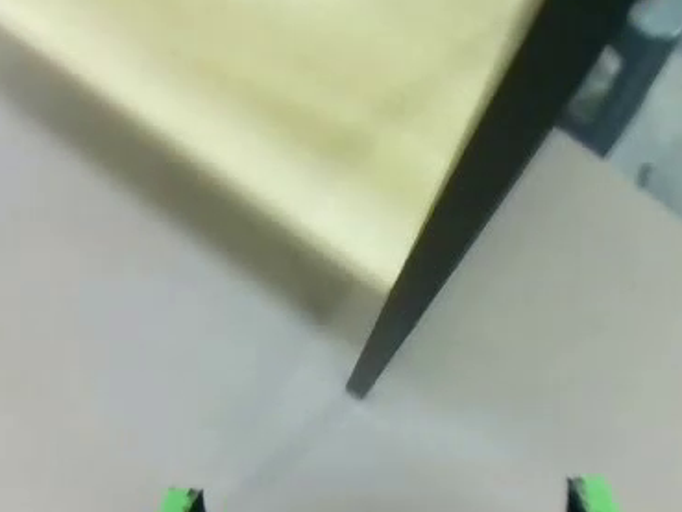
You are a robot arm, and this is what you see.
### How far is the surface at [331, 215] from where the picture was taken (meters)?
approximately 0.19 meters

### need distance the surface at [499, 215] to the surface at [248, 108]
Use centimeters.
approximately 20 centimeters

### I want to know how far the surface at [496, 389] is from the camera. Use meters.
approximately 0.33 meters

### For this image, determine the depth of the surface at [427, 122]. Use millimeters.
approximately 200 millimeters

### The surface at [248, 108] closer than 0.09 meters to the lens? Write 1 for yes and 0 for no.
0

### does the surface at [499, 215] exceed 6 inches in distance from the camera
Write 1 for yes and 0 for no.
1

